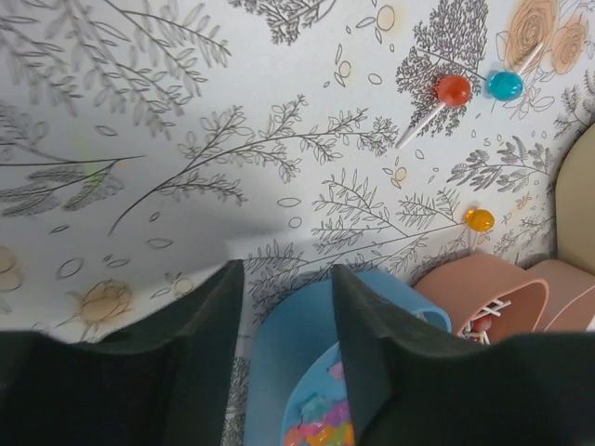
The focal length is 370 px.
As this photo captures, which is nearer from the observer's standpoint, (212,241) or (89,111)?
(89,111)

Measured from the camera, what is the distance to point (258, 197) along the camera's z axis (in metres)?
0.151

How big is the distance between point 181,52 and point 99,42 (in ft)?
0.076

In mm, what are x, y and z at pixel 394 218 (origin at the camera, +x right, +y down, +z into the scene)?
(57, -4, 198)

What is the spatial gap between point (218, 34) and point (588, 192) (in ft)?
0.811

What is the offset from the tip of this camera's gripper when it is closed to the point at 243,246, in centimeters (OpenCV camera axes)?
(-1.9, -0.9, 0.8)

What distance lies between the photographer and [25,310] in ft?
0.410

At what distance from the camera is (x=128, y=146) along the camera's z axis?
0.388ft

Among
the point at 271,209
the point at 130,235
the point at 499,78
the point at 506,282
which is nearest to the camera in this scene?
the point at 130,235

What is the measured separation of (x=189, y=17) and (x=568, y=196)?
0.873 feet

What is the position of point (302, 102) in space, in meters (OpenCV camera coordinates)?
(0.005, -0.048, 0.141)

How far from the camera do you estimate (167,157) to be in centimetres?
12.6

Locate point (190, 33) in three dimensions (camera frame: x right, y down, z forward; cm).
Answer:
(-3.1, -6.0, 11.3)

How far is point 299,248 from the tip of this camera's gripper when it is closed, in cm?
2.6

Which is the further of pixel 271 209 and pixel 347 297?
pixel 271 209

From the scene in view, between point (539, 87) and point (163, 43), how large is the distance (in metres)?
0.210

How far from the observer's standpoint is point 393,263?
214mm

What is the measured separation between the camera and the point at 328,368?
21.8 centimetres

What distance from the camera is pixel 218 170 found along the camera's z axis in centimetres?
13.7

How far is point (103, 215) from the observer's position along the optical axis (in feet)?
0.406

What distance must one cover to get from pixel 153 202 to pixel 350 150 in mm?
86

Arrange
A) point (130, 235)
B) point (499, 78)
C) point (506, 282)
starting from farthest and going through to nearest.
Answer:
point (506, 282), point (499, 78), point (130, 235)

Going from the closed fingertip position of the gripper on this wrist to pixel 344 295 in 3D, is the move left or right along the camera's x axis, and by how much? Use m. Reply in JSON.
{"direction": "right", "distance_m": 0.018}

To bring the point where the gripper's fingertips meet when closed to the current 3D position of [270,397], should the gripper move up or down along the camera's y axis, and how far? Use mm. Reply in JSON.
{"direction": "down", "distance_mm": 55}

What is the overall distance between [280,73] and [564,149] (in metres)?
0.231

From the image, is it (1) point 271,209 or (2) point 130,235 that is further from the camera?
(1) point 271,209

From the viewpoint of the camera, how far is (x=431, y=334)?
77 mm
